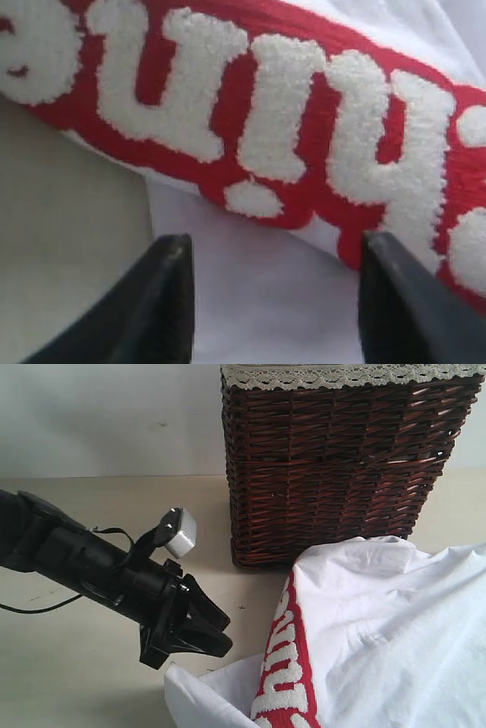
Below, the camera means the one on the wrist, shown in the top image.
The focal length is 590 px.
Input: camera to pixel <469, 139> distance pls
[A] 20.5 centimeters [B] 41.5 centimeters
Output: [A] 20.5 centimeters
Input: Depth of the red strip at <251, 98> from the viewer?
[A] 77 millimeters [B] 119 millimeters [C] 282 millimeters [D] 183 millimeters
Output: [D] 183 millimeters
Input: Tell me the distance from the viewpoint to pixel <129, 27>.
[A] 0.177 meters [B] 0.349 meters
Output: [A] 0.177 meters
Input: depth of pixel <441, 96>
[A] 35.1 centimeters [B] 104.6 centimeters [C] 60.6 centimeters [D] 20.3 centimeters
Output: [D] 20.3 centimeters
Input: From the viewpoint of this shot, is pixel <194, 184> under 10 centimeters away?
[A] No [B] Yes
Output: [A] No
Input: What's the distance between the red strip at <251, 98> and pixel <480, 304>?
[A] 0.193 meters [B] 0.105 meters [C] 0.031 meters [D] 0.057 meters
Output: [B] 0.105 meters
